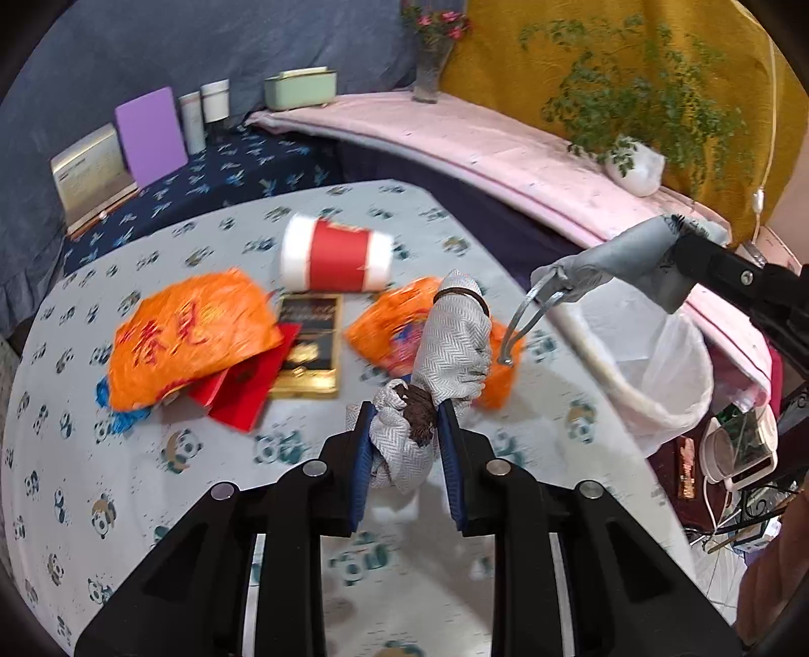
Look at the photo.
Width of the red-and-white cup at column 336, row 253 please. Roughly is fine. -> approx. 6 cm
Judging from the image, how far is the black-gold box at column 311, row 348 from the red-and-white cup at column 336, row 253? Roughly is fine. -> approx. 8 cm
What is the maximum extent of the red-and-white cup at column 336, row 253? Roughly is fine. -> approx. 9 cm
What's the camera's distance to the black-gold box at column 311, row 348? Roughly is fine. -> approx. 22 cm
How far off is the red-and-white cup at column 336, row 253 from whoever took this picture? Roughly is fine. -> approx. 24 cm
